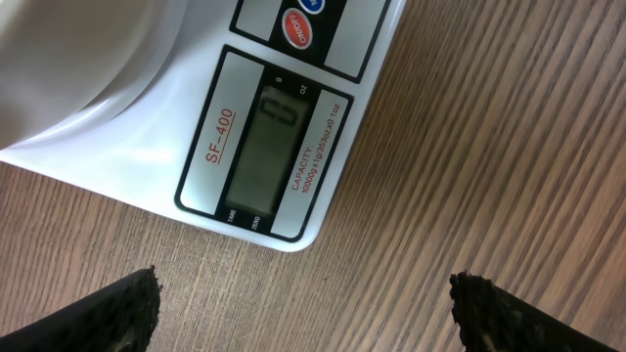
Question: how long is the thing, the display
(Unit: cm) Roughly is fine. Write numbers in words.
Answer: Five centimetres

Question: The display — how wide is it in reality in cm? Roughly is fine. Write numbers in words.
Answer: Two centimetres

Question: The display located at (266, 157) and the scale located at (220, 154): distance in cm? Roughly is fine. Write numbers in words.
Answer: Two centimetres

